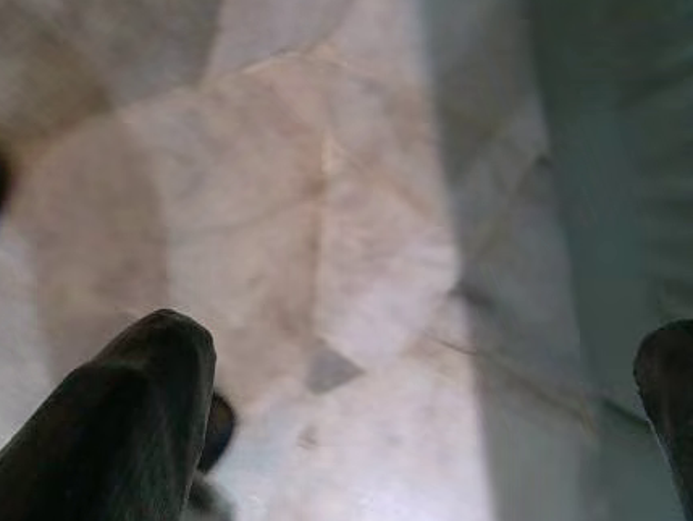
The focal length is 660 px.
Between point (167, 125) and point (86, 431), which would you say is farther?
point (167, 125)

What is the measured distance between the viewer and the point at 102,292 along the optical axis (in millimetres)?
639

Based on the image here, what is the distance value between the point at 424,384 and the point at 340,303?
12.2 centimetres

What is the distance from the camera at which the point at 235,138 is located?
2.133ft

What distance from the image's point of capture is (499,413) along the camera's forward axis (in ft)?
2.269

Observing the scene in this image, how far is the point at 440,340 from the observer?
68.2cm

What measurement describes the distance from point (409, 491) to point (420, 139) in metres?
0.362

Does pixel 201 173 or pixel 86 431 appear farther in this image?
pixel 201 173

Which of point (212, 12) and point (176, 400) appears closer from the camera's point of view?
point (176, 400)

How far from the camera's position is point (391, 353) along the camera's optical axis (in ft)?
2.213

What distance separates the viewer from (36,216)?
2.072 feet

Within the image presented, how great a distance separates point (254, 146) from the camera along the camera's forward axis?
2.142 ft

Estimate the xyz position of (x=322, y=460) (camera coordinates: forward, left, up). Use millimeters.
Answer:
(666, 25, -203)

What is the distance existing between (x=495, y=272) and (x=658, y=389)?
60.5 cm

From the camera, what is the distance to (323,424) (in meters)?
0.666

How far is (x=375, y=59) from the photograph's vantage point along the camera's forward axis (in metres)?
0.666

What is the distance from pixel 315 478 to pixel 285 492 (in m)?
0.034

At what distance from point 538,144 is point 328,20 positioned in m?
0.247

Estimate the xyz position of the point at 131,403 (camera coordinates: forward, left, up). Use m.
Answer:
(0.073, 0.024, -0.016)

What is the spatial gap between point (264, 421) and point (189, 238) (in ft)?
0.638

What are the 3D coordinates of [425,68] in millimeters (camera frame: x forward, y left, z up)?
(673, -80, 192)
